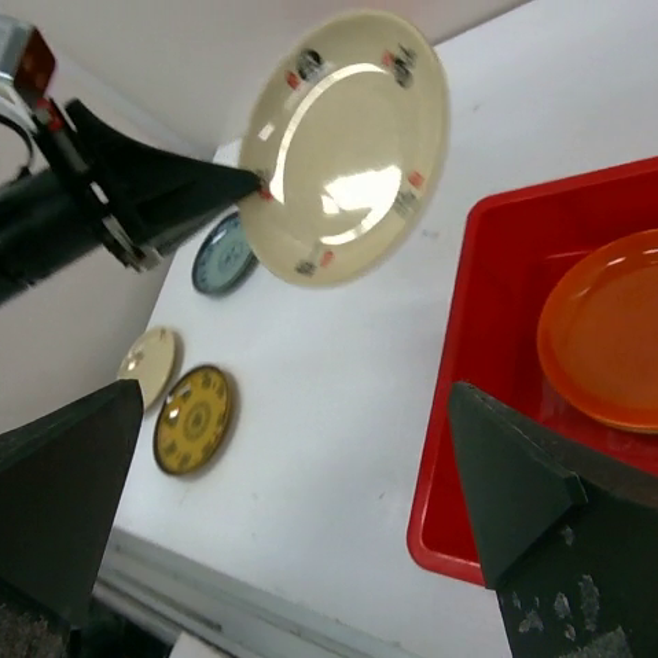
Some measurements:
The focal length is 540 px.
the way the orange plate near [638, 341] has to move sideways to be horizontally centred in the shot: left.
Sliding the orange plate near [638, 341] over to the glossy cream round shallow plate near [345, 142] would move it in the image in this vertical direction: up.
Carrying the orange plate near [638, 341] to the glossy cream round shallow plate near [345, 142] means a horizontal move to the left in the frame.
